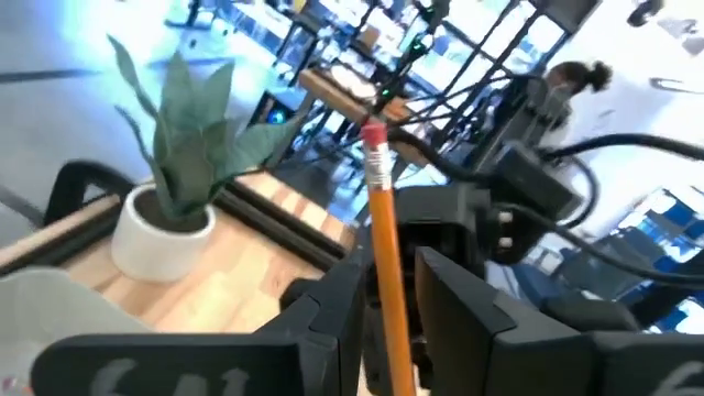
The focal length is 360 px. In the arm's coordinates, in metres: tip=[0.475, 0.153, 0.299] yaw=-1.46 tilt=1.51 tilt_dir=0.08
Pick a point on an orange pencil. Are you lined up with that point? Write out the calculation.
Orange pencil: pixel (384, 253)
Where the gripper would land, going straight down: (388, 264)
Offset right in the picture ~ -0.002 m
Offset up in the picture ~ 0.004 m
Picture right, in the arm's axes = (cos(yaw), sin(yaw)) = (cos(-1.46), sin(-1.46)) = (0.111, -0.994)
Picture up, in the arm's axes = (-sin(yaw), cos(yaw)) = (0.994, 0.111)
Move = offset right * picture right + offset up * picture up = -0.002 * (0.111, -0.994) + 0.004 * (0.994, 0.111) = (0.004, 0.002) m
Target = tip + move = (0.475, 0.153) + (0.004, 0.002) = (0.479, 0.155) m
Length of the move = sqrt(0.004**2 + 0.002**2) = 0.004 m
Lined up (within 0.02 m)? 0.004 < 0.02, so yes
